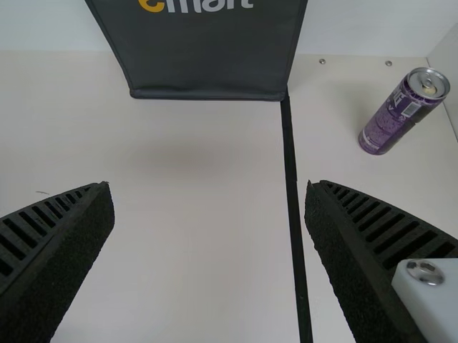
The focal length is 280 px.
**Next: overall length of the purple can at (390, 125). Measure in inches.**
~6.3 in

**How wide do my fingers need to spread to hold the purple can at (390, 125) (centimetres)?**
~5.5 cm

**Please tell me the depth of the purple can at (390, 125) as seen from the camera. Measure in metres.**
~0.422 m

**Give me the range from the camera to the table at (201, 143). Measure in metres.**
~0.500 m

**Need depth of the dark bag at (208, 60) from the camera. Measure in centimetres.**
~46.4 cm

